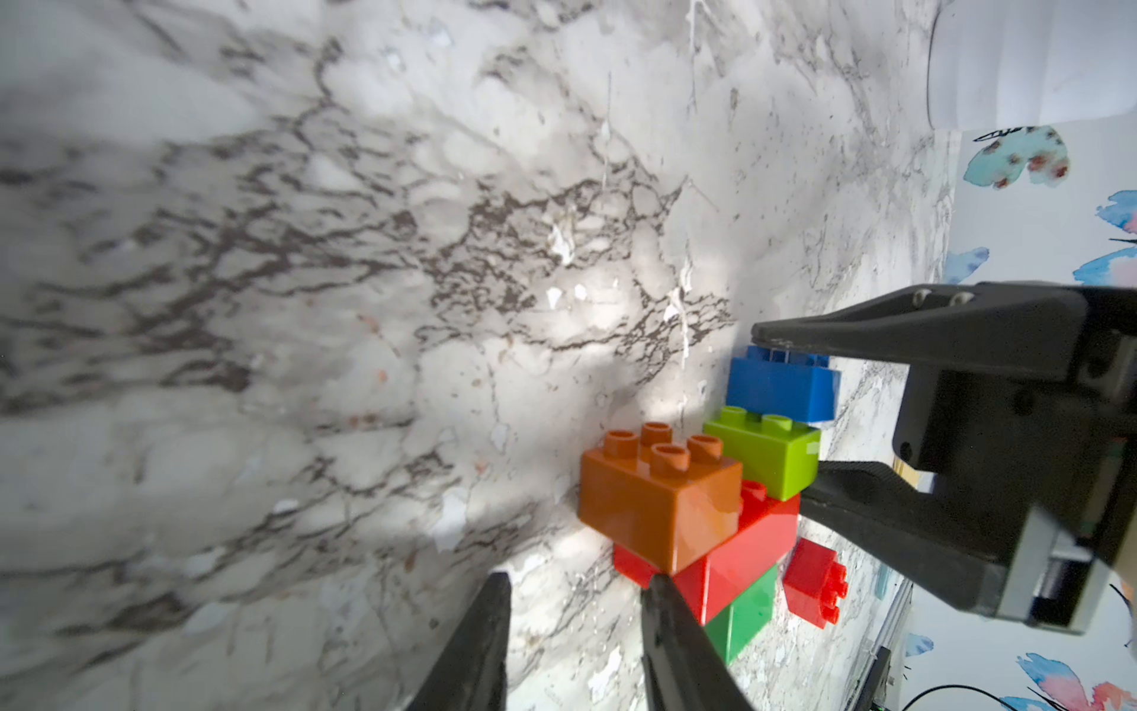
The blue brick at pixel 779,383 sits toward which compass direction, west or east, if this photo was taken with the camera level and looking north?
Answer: east
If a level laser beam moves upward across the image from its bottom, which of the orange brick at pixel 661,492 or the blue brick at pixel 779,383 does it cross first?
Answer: the orange brick
